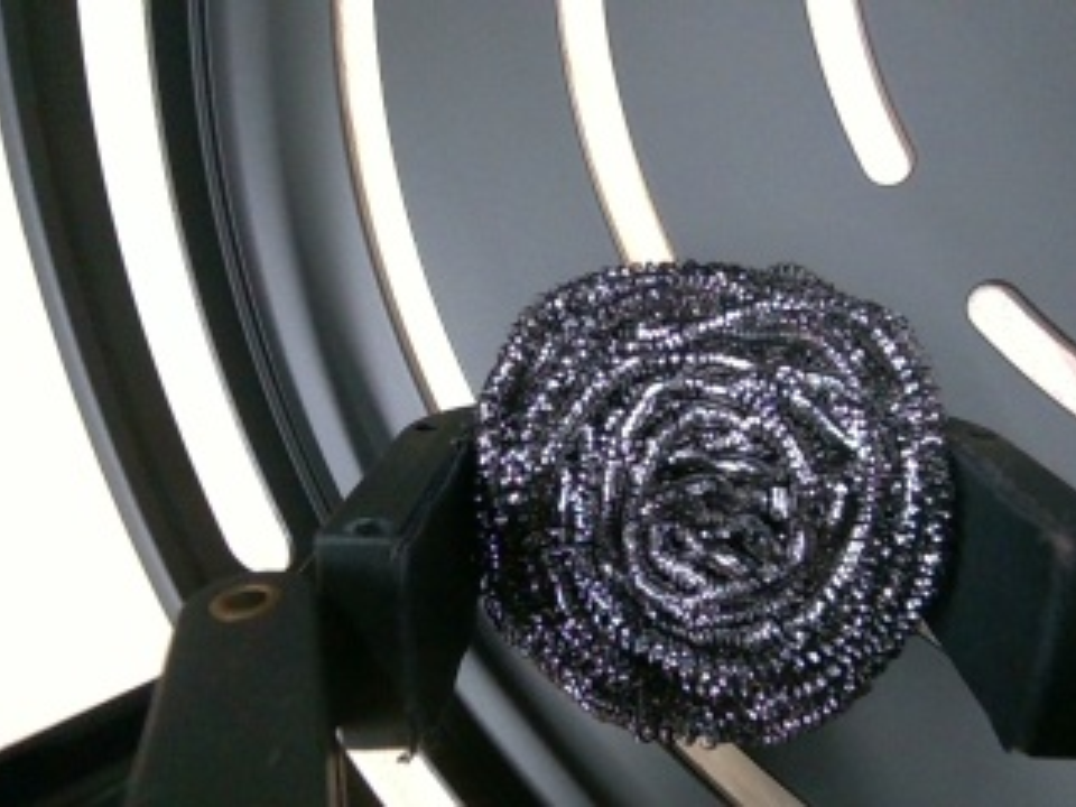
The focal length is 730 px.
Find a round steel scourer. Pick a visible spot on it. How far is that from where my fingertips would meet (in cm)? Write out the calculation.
Where the fingertips would meet: pixel (678, 445), depth ≈ 11.2 cm
Round steel scourer: pixel (717, 492), depth ≈ 6.7 cm
Forward = object depth - fingertip depth = 6.7 - 11.2 = -4.5 cm
Right of the fingertips ≈ 0.0 cm
Down from the fingertips ≈ 0.2 cm
Distance = sqrt(forward^2 + right^2 + down^2) = sqrt((-4.5)^2 + 0.0^2 + 0.2^2) = 4.5 cm
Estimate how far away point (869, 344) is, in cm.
7.0
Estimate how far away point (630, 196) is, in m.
0.122
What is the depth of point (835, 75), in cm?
11.7
